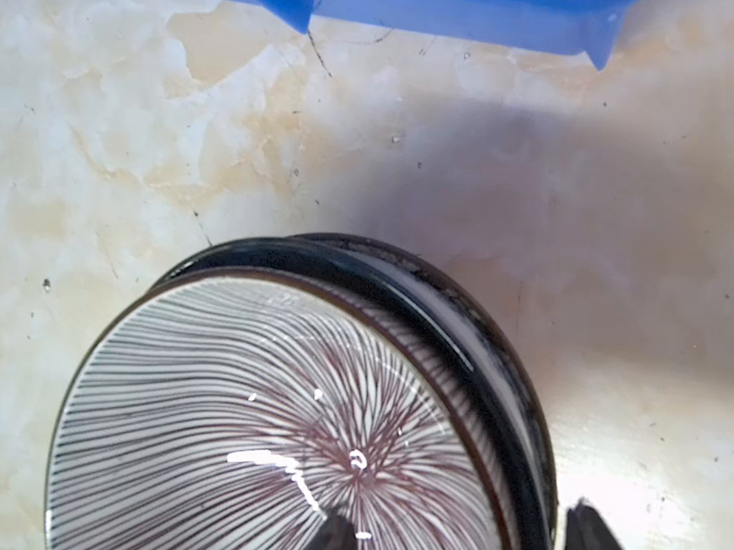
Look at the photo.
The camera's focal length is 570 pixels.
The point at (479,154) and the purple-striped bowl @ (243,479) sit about 11.6 centimeters from each other.
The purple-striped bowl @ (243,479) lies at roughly 16.8 centimeters from the camera.
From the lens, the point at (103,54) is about 23.5 centimeters away.
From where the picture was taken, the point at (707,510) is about 17.0 centimeters away.
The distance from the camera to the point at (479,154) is 18.6 centimeters.
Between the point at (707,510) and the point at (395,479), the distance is 10.3 centimeters.
